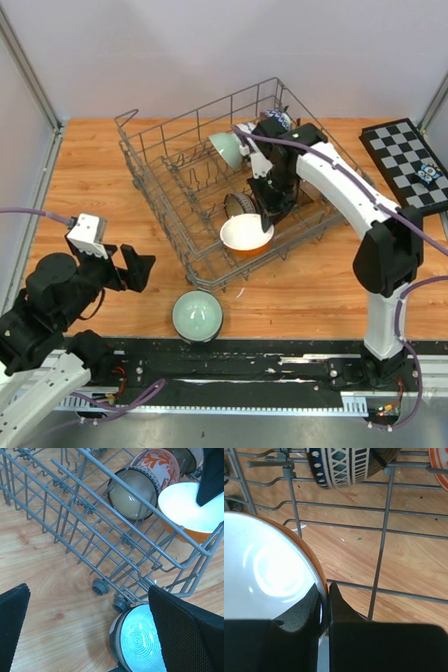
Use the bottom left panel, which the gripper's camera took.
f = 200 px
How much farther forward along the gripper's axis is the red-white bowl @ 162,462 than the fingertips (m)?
0.341 metres
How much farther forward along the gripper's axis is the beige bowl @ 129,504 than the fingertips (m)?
0.331 metres
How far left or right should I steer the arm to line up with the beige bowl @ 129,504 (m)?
Right 0.090 metres
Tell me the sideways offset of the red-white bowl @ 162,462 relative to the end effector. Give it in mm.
Right 146 millimetres
